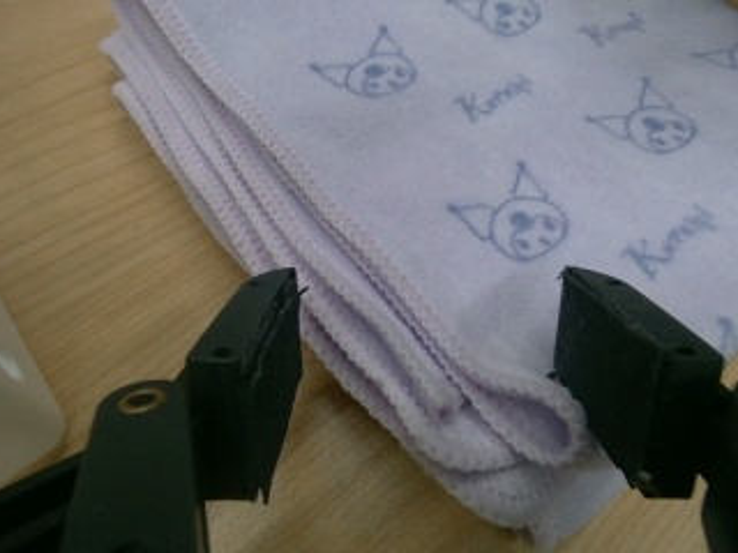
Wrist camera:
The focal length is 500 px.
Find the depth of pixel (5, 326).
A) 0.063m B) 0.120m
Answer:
B
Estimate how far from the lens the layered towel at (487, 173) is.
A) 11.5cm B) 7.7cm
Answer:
A
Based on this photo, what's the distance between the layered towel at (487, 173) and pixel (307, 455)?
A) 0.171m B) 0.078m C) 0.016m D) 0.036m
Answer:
B
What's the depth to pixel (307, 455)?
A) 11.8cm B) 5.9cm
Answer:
A
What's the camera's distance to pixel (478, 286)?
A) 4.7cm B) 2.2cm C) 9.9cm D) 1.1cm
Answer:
C
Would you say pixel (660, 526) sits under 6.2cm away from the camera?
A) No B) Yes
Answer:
A
